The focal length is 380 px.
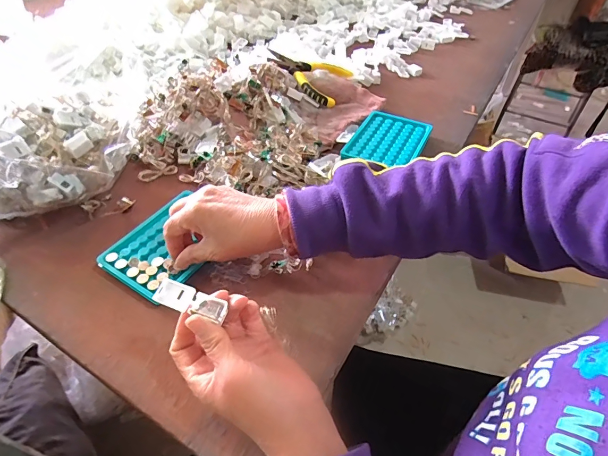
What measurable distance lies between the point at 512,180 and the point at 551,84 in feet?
8.415

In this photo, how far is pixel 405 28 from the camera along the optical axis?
2.771 ft

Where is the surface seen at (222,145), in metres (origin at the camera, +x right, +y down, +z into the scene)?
(-0.108, -0.109, 0.503)

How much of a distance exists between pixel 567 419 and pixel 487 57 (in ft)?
2.649

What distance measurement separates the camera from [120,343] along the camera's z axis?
34.4 cm

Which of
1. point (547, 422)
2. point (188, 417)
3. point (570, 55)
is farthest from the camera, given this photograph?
point (570, 55)

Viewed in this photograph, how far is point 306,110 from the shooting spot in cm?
59.9

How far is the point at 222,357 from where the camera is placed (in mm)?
267

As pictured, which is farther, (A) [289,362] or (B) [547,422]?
(A) [289,362]

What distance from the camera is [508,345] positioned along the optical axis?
1168 mm

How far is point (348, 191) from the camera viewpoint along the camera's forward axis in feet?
1.046

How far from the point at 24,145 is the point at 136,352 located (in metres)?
0.272

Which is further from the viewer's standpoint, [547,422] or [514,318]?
[514,318]

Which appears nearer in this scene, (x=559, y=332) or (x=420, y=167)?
(x=420, y=167)

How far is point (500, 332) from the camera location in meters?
1.174

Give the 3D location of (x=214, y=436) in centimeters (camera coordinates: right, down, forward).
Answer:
(-6.9, 16.1, 29.2)

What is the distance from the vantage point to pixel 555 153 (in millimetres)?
274

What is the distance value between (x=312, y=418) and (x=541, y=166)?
0.248 meters

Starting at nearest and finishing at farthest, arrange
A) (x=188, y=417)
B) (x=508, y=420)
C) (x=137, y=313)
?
(x=508, y=420), (x=188, y=417), (x=137, y=313)

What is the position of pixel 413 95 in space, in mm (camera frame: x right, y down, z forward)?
(193, -234, 666)

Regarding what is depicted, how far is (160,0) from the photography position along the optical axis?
82.6cm

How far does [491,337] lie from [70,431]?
113.0 centimetres

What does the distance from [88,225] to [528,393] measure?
46.0 cm
